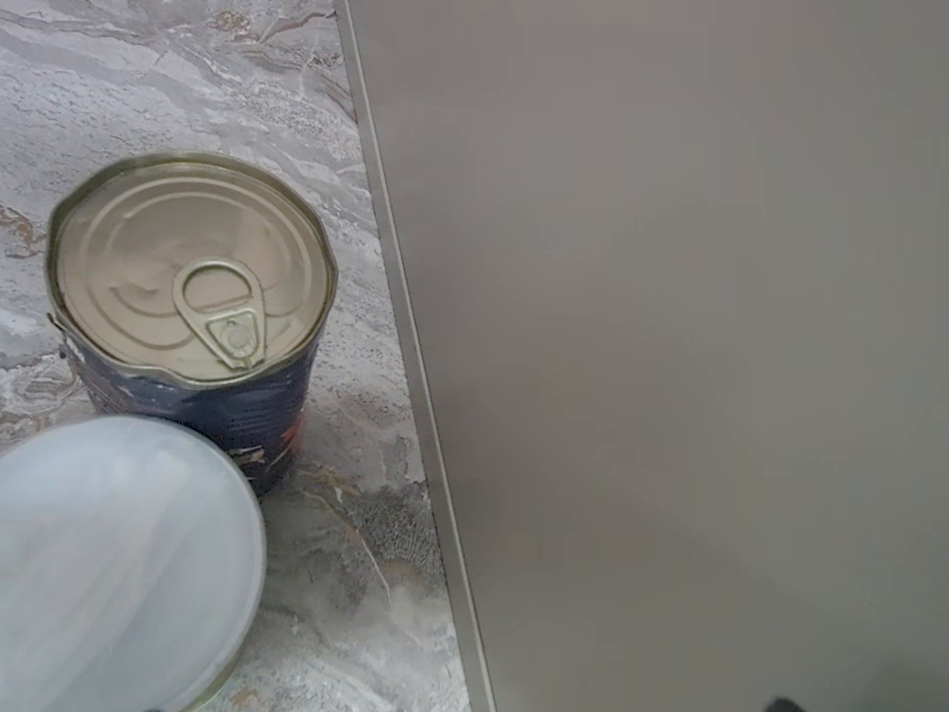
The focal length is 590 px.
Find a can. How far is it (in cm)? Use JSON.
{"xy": [191, 258], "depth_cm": 16.5}
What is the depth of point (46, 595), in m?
0.139
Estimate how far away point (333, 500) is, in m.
0.258
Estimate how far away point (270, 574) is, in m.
0.238
